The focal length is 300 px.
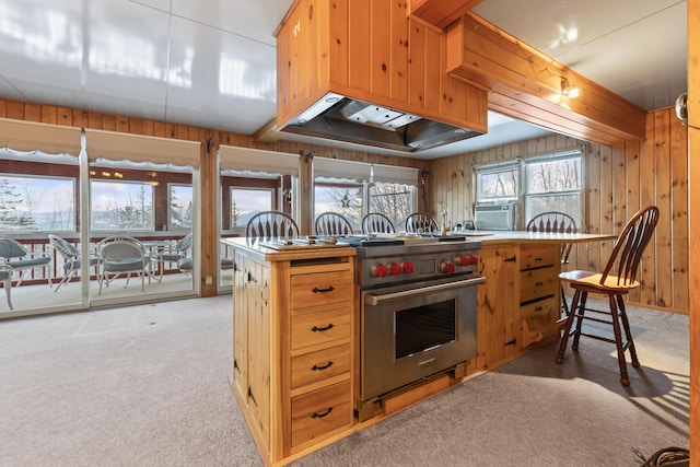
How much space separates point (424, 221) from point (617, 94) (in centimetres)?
255

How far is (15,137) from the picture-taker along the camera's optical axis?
3164 millimetres

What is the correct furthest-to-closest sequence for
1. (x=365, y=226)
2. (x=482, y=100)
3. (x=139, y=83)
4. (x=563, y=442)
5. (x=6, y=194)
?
(x=6, y=194)
(x=365, y=226)
(x=139, y=83)
(x=482, y=100)
(x=563, y=442)

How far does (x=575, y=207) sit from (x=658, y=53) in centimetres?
228

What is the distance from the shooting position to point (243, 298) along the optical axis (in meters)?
1.64

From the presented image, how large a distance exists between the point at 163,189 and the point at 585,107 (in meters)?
7.13

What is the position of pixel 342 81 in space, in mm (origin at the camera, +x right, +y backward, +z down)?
(-37, -1534, -781)

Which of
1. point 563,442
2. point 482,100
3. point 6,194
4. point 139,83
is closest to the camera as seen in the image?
point 563,442

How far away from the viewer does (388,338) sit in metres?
1.53

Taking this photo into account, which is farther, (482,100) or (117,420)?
(482,100)

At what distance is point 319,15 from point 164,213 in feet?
20.3

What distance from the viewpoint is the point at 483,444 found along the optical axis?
1391 mm

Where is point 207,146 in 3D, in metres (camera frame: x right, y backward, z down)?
(-2.02, -4.23, -1.24)

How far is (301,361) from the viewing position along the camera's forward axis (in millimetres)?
1285

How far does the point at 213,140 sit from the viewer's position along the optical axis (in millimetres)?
4281

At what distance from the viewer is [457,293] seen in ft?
6.04

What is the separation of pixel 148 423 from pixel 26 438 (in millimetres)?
528

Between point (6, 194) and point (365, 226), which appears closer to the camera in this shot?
point (365, 226)

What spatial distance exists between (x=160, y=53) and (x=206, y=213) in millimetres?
2234

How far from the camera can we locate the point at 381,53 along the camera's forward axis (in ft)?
5.51

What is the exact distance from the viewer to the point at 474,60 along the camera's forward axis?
6.29 ft

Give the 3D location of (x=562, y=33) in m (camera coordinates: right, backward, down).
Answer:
(1.49, -2.09, -1.40)

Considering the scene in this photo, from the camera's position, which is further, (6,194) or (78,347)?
(6,194)
